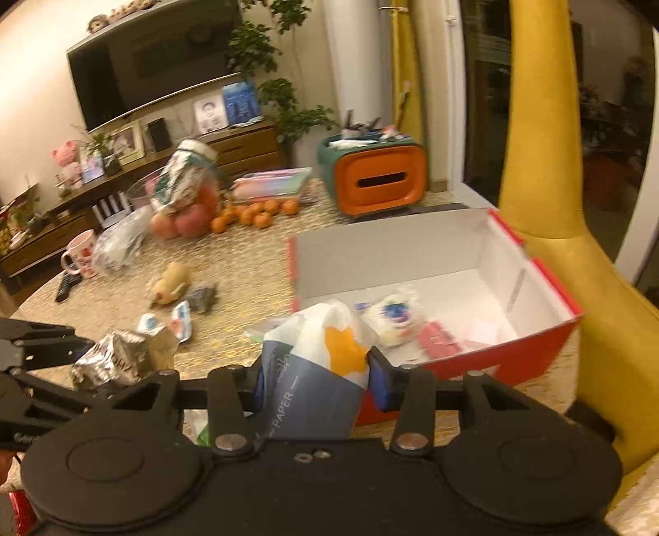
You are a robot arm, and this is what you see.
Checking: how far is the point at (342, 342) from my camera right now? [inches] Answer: 4.6
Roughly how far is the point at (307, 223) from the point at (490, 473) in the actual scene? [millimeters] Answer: 603
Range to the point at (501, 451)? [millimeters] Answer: 46
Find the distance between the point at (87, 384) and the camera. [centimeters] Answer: 12.3
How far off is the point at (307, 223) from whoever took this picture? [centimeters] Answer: 62.1
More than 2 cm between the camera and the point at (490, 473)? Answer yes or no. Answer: Yes
